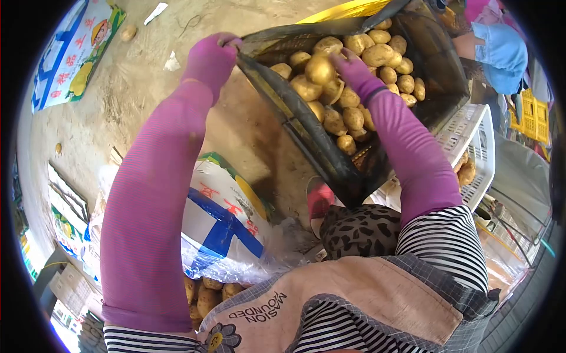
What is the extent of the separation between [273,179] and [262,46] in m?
0.408

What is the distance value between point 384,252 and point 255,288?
0.203 meters

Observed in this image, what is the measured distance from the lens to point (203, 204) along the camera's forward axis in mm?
282

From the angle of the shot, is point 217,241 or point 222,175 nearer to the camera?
point 217,241

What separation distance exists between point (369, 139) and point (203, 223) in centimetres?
48.4

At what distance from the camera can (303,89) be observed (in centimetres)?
38.6

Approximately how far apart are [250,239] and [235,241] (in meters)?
0.044

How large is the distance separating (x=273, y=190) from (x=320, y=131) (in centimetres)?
33.4

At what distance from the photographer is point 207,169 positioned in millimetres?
382

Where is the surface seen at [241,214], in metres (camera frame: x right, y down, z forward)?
(-0.093, 0.068, 0.343)

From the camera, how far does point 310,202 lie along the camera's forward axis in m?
0.591

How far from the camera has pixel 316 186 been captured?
579 mm

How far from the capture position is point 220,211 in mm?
300

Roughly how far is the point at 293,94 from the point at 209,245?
272mm

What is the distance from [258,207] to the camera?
1.534 feet

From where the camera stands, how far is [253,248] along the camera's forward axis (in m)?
0.320

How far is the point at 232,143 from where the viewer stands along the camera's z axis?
0.533m

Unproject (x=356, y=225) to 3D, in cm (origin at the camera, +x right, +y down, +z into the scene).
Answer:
(12.0, 8.1, 29.8)

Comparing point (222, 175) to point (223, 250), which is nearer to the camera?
point (223, 250)

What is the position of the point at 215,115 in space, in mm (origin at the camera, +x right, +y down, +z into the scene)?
(-224, -198, 498)
